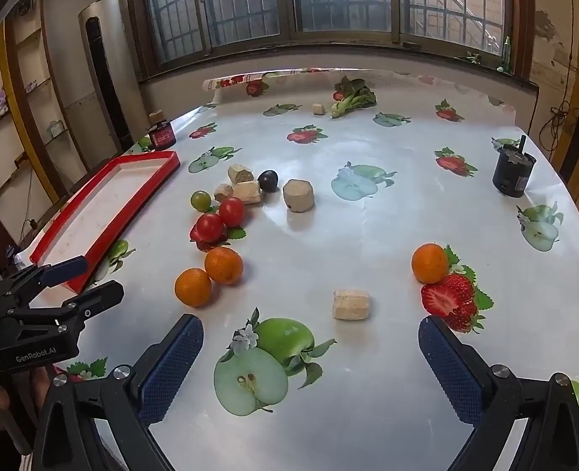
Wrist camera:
The camera sees pixel (454, 142) at a depth of 15.7 in.
From the camera, pixel (257, 224) is more distant than pixel (192, 415) by 5.6 in.
In camera coordinates, pixel (274, 461) has a depth of 5.0 in.
In this photo, of pixel (300, 84) and pixel (147, 247), the more distant one is pixel (300, 84).
From the viewpoint of this photo, pixel (333, 325) is 7.8 in away.
